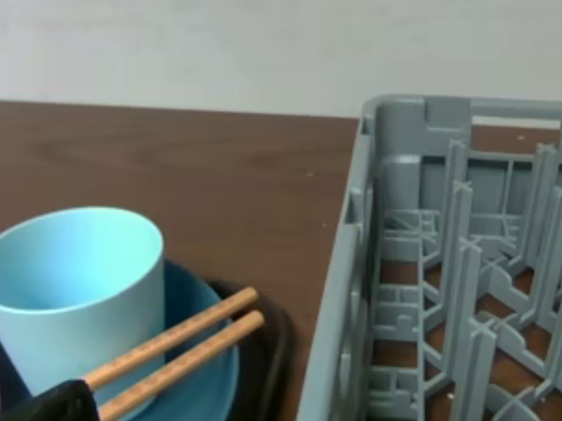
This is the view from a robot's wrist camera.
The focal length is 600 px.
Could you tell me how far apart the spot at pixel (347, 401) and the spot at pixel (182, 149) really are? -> 389 millimeters
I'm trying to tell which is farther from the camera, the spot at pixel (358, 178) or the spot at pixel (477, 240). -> The spot at pixel (477, 240)
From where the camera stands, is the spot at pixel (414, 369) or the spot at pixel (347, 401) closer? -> The spot at pixel (347, 401)
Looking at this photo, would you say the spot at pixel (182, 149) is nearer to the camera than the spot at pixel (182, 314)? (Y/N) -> N
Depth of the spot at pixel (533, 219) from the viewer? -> 374 millimeters
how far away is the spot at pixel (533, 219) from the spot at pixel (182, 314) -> 226 millimeters
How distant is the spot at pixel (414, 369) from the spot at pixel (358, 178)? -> 99 millimeters
